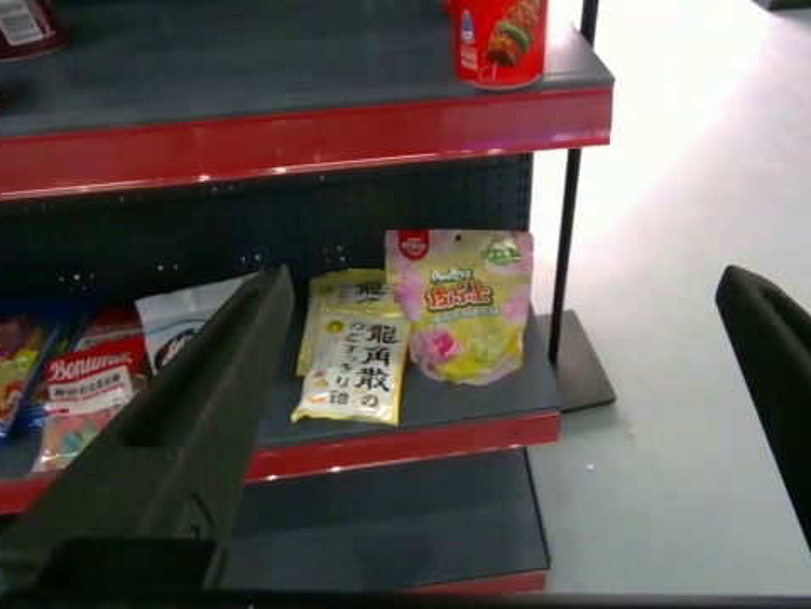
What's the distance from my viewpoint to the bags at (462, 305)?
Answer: 0.657 m
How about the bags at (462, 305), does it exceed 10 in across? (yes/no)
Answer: No
